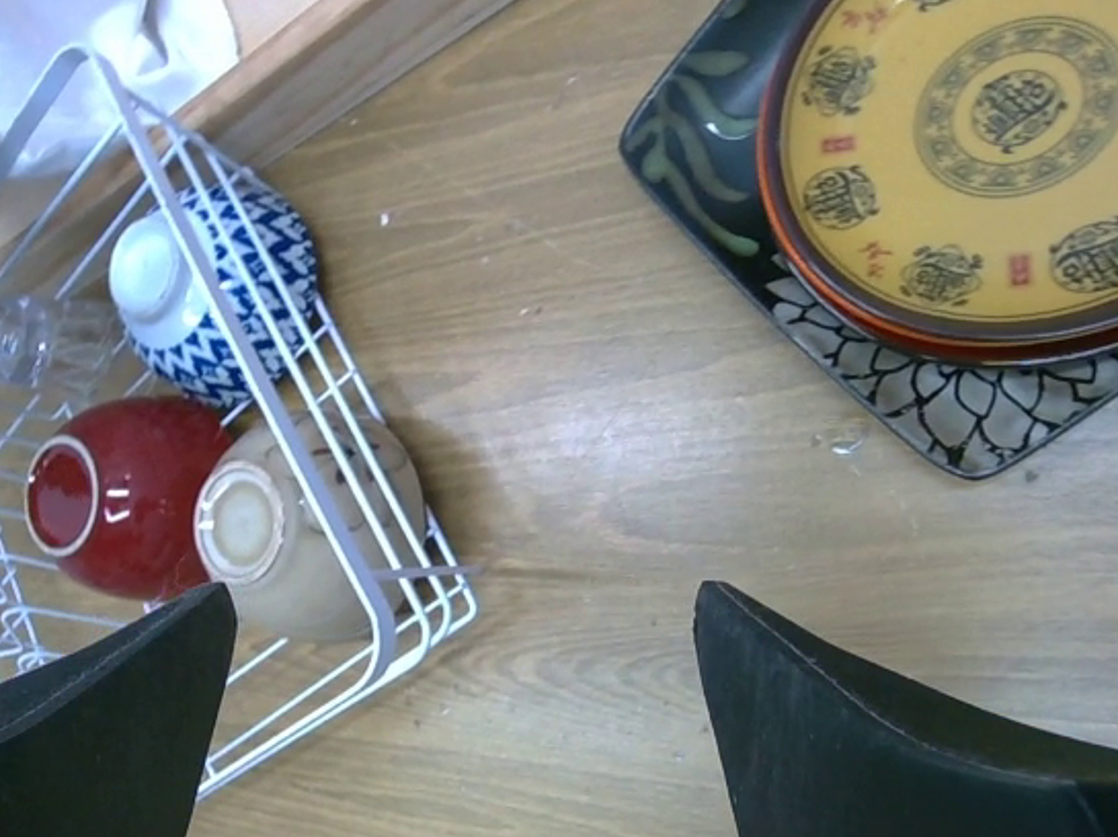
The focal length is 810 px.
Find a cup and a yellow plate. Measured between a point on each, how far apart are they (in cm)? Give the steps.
Cup: pixel (115, 479), depth ≈ 38.4 cm
Yellow plate: pixel (961, 136), depth ≈ 25.3 cm
Gap across the image ≈ 34.6 cm
Depth gap = 38.4 - 25.3 = 13.1 cm
Total distance = √(gap across the image² + depth gap²) = √(34.6² + 13.1²) = 37.0 cm
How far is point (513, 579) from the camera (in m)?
0.370
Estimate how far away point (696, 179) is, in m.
0.308
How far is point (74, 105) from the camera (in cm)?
38.4
